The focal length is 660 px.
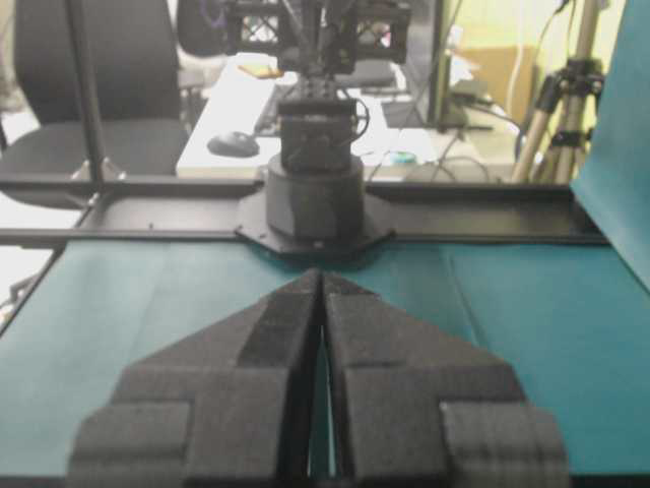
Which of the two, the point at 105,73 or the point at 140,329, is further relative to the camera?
the point at 105,73

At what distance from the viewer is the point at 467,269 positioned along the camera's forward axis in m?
0.65

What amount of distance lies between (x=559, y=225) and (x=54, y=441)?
0.57 m

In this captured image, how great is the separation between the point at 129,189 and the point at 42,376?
1.202 ft

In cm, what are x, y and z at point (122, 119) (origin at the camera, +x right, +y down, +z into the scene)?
(-48.6, -32.9, 161.6)

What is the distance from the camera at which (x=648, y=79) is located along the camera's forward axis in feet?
1.93

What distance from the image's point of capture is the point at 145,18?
152.9 cm

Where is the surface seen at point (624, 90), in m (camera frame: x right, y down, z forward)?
(0.296, -0.159, 0.643)

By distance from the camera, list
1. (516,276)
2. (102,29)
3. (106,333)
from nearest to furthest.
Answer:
(106,333)
(516,276)
(102,29)

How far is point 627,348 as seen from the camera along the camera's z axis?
541 mm

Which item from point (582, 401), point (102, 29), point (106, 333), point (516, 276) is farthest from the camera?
point (102, 29)

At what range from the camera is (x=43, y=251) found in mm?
758

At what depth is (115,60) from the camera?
1.54 m

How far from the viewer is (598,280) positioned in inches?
25.16

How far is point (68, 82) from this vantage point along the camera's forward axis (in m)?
1.58

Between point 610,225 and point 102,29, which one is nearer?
point 610,225

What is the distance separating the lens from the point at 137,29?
1532 mm

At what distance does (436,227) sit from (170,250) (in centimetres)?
29.1

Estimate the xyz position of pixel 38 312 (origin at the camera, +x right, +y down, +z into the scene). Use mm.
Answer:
(-246, 51, 573)

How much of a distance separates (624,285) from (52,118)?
141.1 cm

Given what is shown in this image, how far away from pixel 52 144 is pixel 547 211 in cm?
112.9

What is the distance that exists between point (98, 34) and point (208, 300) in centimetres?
113.3

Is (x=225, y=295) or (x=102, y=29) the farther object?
(x=102, y=29)
